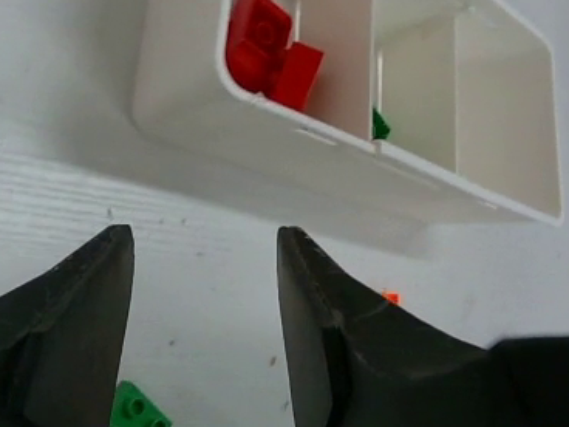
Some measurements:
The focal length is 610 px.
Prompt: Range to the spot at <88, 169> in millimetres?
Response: 286

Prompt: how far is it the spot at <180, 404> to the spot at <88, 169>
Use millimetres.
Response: 126

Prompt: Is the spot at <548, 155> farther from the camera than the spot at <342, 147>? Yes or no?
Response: Yes

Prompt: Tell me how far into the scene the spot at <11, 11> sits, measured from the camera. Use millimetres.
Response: 266

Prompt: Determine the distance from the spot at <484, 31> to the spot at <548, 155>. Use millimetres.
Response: 97

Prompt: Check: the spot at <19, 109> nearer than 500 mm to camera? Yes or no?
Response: Yes

